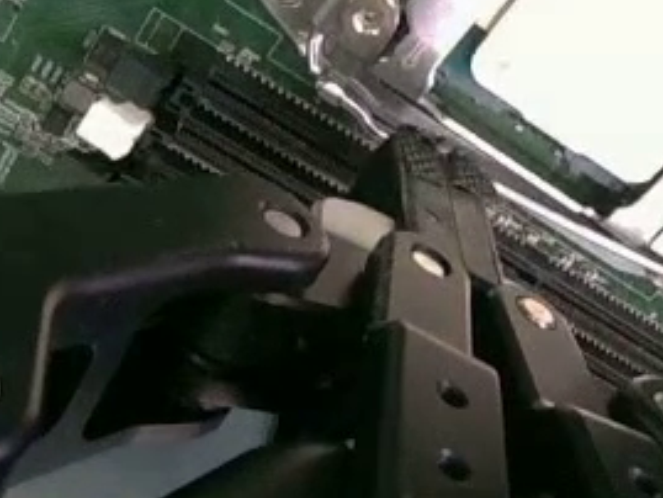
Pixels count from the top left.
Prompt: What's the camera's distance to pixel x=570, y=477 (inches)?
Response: Approximately 3.7 inches.

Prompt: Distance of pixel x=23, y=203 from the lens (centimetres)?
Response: Approximately 9.4 centimetres.

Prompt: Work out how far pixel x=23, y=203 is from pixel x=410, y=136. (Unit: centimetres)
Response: Approximately 7.6 centimetres.

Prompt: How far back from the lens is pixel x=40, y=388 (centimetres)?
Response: Approximately 7.5 centimetres.

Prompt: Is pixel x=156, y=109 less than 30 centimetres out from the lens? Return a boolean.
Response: True

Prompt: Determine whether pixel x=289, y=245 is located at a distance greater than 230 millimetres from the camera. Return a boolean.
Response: False

